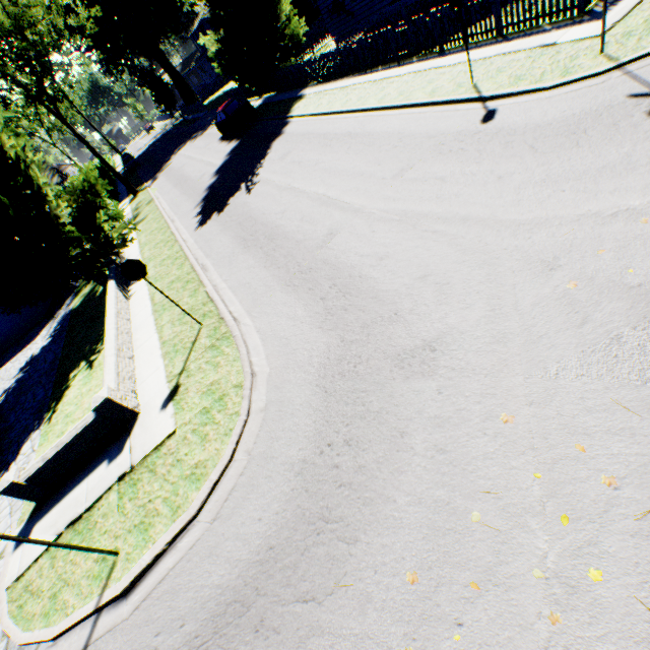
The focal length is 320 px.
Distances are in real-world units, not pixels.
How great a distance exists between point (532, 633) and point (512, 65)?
39.0 feet

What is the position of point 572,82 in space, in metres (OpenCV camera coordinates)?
(5.41, -5.30, 7.11)

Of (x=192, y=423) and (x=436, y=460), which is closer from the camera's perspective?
(x=436, y=460)

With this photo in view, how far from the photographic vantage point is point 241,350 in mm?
7035

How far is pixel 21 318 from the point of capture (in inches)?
709

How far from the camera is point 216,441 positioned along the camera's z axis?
576cm

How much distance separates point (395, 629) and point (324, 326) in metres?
4.36

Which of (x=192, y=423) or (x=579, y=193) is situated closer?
(x=579, y=193)

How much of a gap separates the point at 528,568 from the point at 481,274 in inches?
151

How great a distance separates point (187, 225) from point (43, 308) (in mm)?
10493

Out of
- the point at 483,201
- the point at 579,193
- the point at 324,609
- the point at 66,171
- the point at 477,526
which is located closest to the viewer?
the point at 477,526

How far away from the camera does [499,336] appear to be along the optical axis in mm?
4449

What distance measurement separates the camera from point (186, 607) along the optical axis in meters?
4.33

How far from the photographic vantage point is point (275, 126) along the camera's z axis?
18797 mm

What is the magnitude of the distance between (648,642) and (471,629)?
1.26 metres

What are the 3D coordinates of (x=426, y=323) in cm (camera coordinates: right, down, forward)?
(161, -2, 518)

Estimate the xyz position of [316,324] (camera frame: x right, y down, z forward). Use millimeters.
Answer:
(-172, -10, 6473)

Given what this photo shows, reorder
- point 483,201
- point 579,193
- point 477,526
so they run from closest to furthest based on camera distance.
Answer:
point 477,526
point 579,193
point 483,201

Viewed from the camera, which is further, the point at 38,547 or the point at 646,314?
the point at 38,547

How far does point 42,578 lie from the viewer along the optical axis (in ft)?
19.2

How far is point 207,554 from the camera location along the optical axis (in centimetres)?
463

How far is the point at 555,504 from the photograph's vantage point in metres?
3.15

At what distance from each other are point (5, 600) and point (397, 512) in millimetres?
7606
